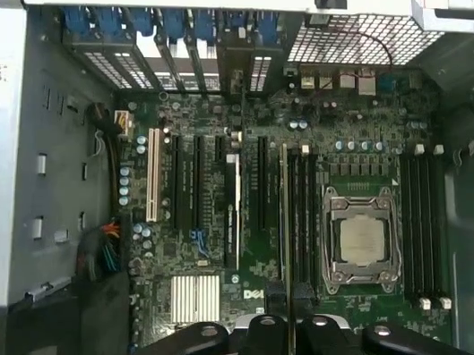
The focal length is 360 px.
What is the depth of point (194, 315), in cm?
31.9
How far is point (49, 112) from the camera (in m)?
0.22
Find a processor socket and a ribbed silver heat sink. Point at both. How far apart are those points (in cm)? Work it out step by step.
Processor socket: at (361, 240), depth: about 34.0 cm
Ribbed silver heat sink: at (196, 297), depth: about 32.0 cm
Gap in the image plane: about 16.2 cm
Depth gap = 34.0 - 32.0 = 2.0 cm
Straight-line distance = sqrt(gap in the image plane^2 + depth gap^2) = sqrt(16.2^2 + 2.0^2) = 16.3 cm
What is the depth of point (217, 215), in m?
0.34
